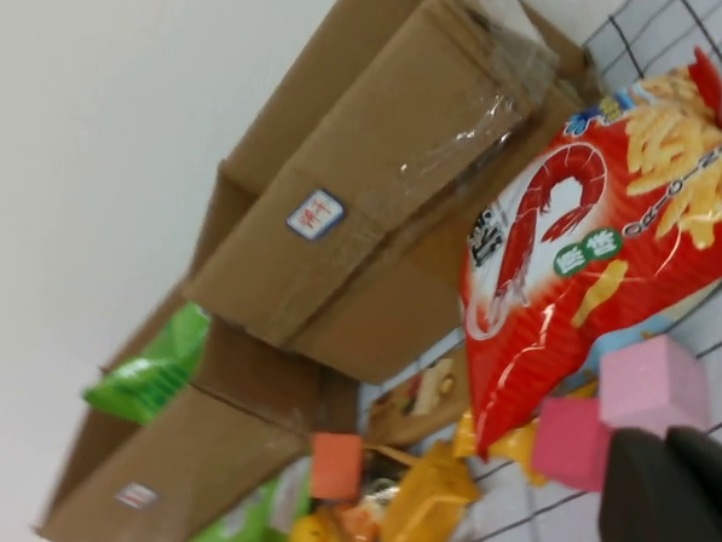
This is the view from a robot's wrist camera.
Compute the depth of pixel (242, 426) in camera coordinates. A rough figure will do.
54 cm
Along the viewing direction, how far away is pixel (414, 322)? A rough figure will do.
53 cm
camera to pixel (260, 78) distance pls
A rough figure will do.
61 cm
